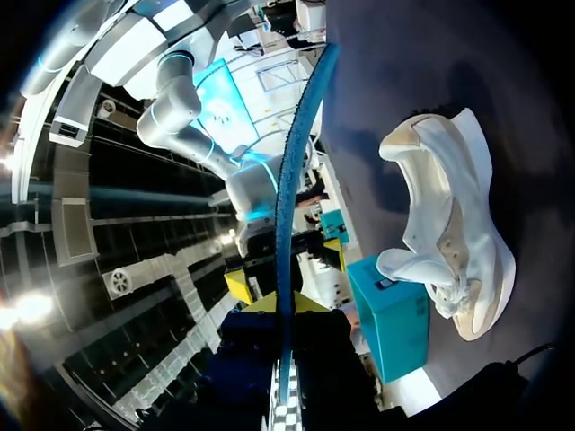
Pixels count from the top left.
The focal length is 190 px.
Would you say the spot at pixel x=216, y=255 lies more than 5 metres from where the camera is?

Yep.

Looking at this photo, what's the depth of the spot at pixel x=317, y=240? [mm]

Around 247 millimetres.

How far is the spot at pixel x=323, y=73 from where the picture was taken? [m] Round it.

Roughly 0.06 metres from the viewpoint.

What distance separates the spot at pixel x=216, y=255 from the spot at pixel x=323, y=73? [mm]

7423 millimetres

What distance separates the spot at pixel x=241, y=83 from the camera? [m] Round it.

Close to 2.62 metres.

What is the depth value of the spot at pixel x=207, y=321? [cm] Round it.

About 499 centimetres from the camera.

